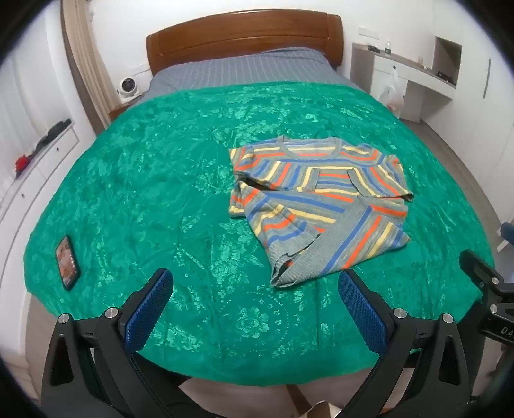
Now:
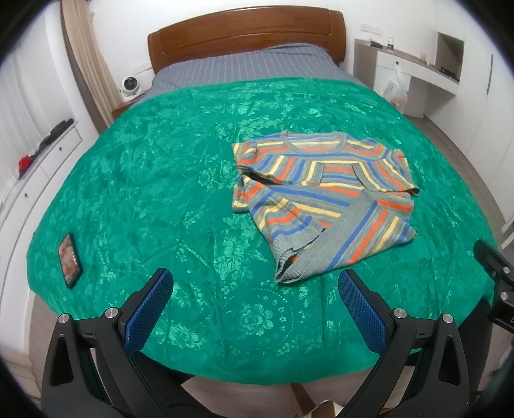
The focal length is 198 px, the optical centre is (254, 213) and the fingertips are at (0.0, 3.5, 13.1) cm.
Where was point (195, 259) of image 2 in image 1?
[192, 263]
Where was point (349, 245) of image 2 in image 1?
[343, 250]
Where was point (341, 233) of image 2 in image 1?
[336, 238]
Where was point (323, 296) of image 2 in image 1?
[318, 300]
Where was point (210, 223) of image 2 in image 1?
[207, 228]
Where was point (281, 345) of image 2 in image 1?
[276, 347]
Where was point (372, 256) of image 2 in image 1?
[366, 261]
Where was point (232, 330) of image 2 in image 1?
[228, 333]
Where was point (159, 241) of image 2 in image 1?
[157, 245]
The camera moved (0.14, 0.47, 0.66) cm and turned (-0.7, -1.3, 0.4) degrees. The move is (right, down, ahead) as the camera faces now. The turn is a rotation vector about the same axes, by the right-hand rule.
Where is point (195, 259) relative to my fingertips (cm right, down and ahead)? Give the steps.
In image 1: (192, 263)
Lens distortion: small
Corrected for the turn = (192, 263) rotated by (0.7, 1.3, -0.4) degrees = (197, 261)
Shift in x = 197 − 195 = 2 px, too small to triangulate
Depth by eye ≈ 29.0 cm
Right of the camera ≈ -9.0 cm
Down from the camera ≈ 7.1 cm
From the fingertips = (right, down, depth) − fingertips = (-9.0, 7.1, 29.0) − (0.0, 3.5, 13.1) = (-9.0, 3.6, 15.9) cm
If I closed now, would that point be between the fingertips? no
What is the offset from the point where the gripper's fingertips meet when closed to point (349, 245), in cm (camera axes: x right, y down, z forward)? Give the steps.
In image 1: (343, 250)
Lens distortion: small
Corrected for the turn = (343, 250) rotated by (0.7, 1.3, -0.4) degrees = (349, 247)
Shift in y = 247 − 245 = 2 px, too small to triangulate
Depth by eye ≈ 27.7 cm
Right of the camera ≈ 14.6 cm
Down from the camera ≈ 4.9 cm
From the fingertips = (right, down, depth) − fingertips = (14.6, 4.9, 27.7) − (0.0, 3.5, 13.1) = (14.6, 1.4, 14.6) cm
If I closed now, would that point be between the fingertips? no
